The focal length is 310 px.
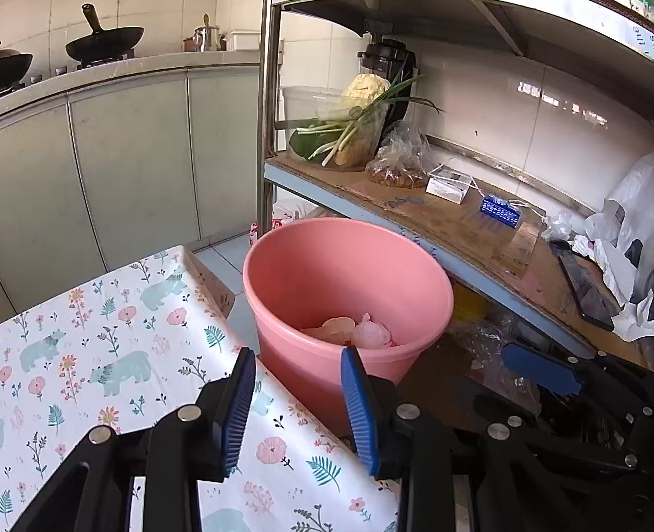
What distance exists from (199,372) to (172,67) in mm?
924

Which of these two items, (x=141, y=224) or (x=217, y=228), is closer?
(x=141, y=224)

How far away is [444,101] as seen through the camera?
2.199ft

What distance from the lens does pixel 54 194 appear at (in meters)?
0.62

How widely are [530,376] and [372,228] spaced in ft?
0.94

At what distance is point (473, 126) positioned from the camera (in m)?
0.65

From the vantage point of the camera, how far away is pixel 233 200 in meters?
1.16

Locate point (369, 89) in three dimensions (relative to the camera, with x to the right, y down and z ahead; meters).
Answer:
(0.086, -0.334, 0.511)

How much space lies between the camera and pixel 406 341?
1.310 ft

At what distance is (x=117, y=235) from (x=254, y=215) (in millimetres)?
592

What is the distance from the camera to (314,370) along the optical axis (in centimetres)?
26.4

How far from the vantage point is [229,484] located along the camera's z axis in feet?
0.54

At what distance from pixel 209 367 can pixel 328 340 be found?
18.5cm

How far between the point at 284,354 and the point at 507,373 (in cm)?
41.2

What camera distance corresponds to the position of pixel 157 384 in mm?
219

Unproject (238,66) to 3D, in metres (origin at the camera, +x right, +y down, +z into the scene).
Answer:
(-0.290, -0.702, 0.878)

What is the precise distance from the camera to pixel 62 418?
6.42 inches

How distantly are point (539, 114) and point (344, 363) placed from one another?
73.8 centimetres

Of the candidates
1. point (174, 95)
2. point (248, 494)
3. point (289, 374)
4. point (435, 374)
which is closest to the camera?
point (248, 494)

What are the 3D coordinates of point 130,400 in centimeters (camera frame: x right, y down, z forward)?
(-16.2, 11.2, 20.0)

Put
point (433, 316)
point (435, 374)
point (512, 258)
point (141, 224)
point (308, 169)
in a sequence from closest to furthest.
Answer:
point (433, 316) → point (512, 258) → point (308, 169) → point (435, 374) → point (141, 224)

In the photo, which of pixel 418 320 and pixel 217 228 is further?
pixel 217 228

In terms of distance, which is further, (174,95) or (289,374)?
(174,95)
